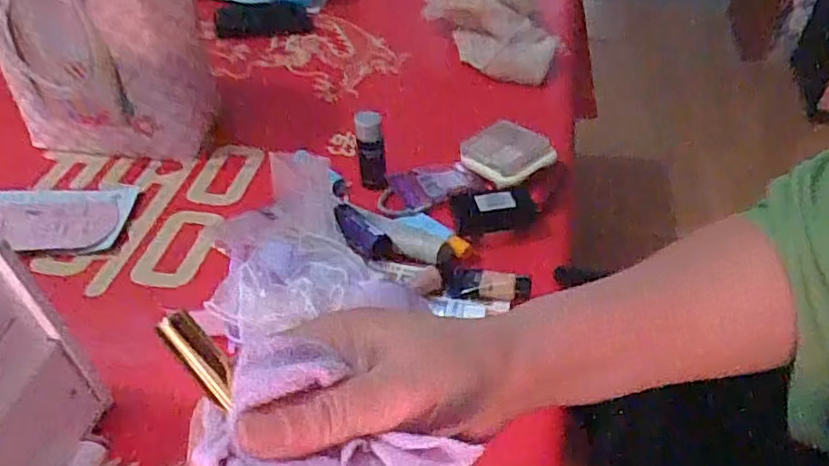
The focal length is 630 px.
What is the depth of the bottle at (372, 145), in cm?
54.8
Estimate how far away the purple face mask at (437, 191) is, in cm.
57.1
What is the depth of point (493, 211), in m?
0.522
